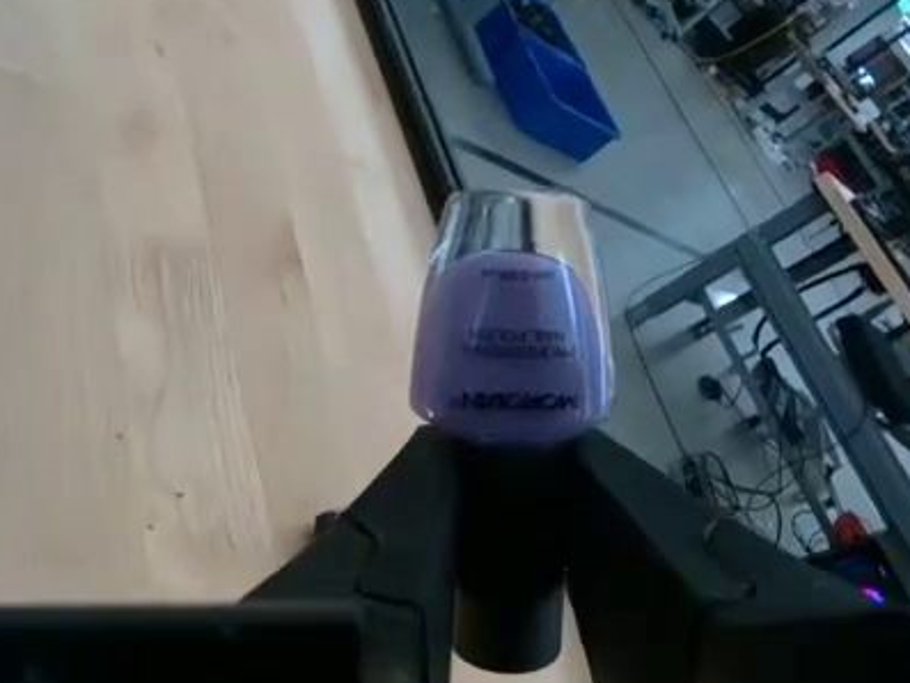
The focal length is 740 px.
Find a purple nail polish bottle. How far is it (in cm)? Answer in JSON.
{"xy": [514, 342], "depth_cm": 8.8}
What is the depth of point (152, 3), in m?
0.372
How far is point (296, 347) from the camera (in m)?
0.317
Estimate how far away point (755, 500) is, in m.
2.631
